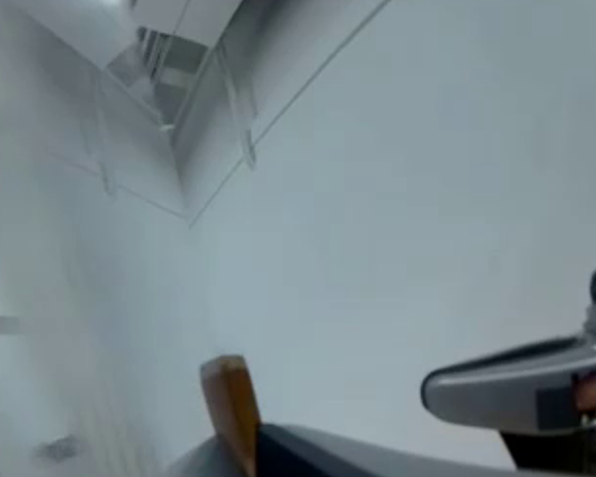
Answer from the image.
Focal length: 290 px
distance from camera to pixel (386,256)?
1. 0.251m 2. 0.800m 3. 0.369m 4. 0.543m
2. 0.800m
Camera-to-pixel (238,263) range?
1. 1.467m 2. 2.392m 3. 0.552m 4. 0.900m
1. 1.467m
Pixel (435,63) or pixel (351,106), farther from camera?
1. pixel (351,106) 2. pixel (435,63)
1. pixel (351,106)
Who is nearer to the camera, pixel (219,146) or pixel (371,291)?
1. pixel (371,291) 2. pixel (219,146)
1. pixel (371,291)
What depth does the camera see pixel (468,150) at?
1. 0.656m 2. 0.377m 3. 0.217m
1. 0.656m
